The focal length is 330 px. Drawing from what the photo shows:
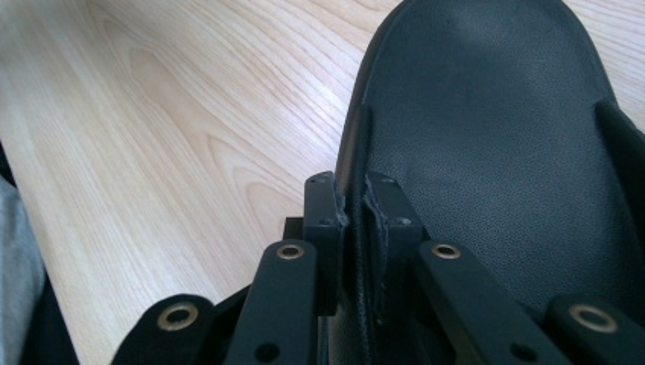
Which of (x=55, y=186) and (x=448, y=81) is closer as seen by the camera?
(x=448, y=81)

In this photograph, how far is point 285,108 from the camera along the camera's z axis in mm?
194

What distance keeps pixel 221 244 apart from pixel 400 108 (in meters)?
0.113

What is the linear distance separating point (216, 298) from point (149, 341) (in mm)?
118

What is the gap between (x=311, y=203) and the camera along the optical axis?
0.085 metres

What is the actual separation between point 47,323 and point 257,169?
0.513 feet

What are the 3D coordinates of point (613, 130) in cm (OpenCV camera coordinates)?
(10.2, -1.9, 11.4)

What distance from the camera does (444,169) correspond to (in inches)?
4.79

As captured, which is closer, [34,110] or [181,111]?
[181,111]

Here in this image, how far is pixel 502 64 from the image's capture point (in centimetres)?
13.3

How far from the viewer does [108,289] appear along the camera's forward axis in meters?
0.184

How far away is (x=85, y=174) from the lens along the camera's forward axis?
8.80 inches

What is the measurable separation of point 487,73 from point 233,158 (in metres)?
0.135

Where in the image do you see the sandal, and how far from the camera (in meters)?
(487, 114), 0.127 meters

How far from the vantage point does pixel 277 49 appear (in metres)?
0.213

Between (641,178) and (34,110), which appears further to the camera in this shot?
(34,110)

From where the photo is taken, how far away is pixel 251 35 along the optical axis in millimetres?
225

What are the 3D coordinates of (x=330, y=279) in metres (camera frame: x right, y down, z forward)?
(0.002, 0.023, 0.078)
